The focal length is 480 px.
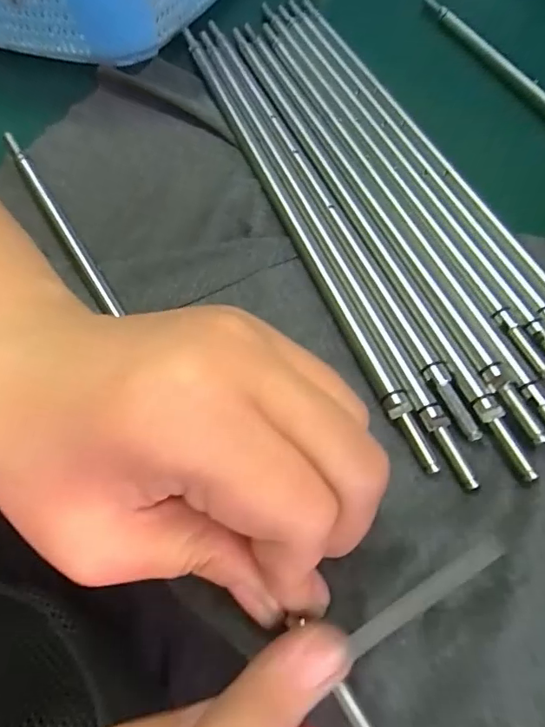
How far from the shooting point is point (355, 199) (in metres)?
0.197

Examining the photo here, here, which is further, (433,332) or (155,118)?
(155,118)

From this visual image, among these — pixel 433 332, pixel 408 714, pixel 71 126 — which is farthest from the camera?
pixel 71 126

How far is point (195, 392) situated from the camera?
0.095 meters

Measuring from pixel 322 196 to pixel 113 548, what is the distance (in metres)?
0.154

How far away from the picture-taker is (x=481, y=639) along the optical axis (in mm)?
118

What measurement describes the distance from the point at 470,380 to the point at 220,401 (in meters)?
0.095

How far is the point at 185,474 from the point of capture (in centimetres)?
9.5

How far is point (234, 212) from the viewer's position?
0.208m

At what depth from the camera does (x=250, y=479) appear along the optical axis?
9.6 centimetres

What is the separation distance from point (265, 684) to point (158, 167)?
8.34 inches

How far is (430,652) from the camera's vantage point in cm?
12.0

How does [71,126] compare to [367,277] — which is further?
[71,126]

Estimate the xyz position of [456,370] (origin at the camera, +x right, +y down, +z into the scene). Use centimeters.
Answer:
(6.0, 0.2, 15.7)

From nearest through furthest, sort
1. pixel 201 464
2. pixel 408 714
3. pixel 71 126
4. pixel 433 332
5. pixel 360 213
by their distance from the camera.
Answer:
pixel 201 464
pixel 408 714
pixel 433 332
pixel 360 213
pixel 71 126

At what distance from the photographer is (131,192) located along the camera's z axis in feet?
0.743

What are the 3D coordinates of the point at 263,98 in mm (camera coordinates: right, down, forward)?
(-5, -132, 240)

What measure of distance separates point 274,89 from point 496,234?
0.436ft

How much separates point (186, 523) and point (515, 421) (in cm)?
10.2

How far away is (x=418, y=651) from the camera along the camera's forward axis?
121 millimetres

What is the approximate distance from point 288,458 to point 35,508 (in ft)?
0.198

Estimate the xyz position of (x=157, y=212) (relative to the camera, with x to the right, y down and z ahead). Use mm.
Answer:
(-52, -68, 218)

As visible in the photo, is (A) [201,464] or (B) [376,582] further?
(B) [376,582]
